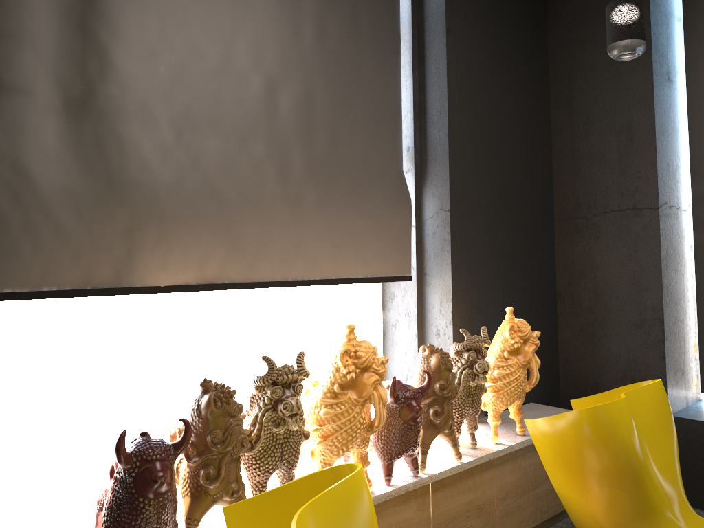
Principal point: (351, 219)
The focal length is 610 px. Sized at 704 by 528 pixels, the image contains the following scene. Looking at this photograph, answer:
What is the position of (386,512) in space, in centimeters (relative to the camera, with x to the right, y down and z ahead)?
(13, 115, 239)

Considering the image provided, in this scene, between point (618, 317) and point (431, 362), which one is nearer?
point (431, 362)

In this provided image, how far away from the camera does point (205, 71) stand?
2.65m

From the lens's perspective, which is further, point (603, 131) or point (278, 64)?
point (603, 131)

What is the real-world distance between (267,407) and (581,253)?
2.64 metres

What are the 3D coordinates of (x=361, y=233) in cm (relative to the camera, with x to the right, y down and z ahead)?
(5, 7, 322)

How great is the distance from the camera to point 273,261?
2.84 m

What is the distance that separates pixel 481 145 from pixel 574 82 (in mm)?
951

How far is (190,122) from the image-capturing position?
258 cm

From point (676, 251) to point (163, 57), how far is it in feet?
10.4

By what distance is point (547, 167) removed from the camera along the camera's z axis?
409 centimetres

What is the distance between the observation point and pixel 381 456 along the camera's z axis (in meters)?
2.42

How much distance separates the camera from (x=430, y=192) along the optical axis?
3.49m

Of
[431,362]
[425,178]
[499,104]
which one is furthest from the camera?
[499,104]

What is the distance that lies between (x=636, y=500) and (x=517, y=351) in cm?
84

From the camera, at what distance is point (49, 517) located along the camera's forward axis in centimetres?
208

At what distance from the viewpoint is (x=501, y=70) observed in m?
3.79

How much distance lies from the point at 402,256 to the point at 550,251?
1.22 m

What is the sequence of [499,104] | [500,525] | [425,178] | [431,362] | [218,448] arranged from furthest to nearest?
[499,104] → [425,178] → [500,525] → [431,362] → [218,448]

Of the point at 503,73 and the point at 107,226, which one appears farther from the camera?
the point at 503,73

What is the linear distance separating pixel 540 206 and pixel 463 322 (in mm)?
1087

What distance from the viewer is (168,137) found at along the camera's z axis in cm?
251

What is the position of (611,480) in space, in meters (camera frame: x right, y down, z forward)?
(0.96, 0.97, 2.26)
